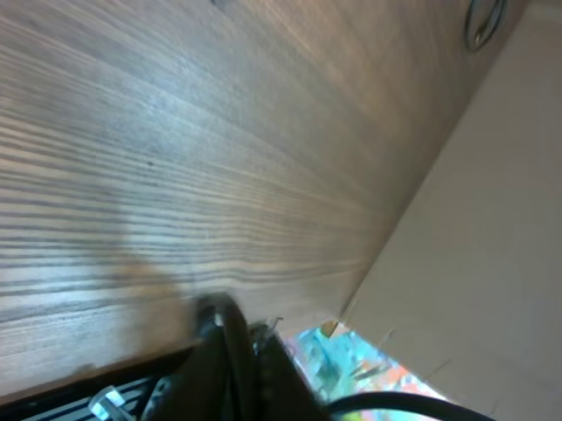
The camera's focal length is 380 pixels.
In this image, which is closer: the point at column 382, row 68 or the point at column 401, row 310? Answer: point at column 382, row 68
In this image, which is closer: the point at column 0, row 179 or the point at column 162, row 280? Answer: point at column 0, row 179
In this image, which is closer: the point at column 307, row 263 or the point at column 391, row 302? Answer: point at column 307, row 263
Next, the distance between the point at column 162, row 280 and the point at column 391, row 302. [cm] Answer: 66.5
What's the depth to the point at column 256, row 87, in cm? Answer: 32.0
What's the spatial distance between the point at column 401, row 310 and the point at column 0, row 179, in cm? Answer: 83.7
